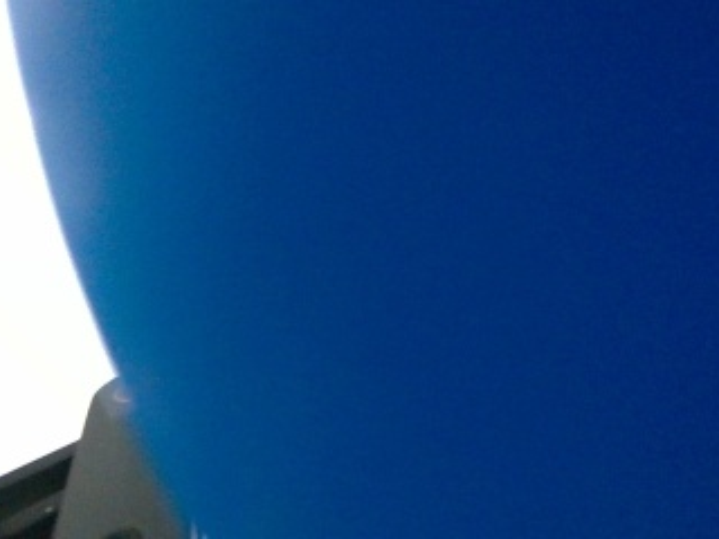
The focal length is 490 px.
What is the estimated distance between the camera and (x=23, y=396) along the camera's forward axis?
6.51 inches

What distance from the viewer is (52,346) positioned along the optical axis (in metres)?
0.18

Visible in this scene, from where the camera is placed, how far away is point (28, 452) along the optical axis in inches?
6.09

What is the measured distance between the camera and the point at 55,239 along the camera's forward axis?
205 mm

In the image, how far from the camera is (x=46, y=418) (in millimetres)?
161

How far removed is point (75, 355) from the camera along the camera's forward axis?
174 millimetres

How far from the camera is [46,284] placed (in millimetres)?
191

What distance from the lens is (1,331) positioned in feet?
0.59

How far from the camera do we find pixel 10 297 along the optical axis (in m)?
0.19
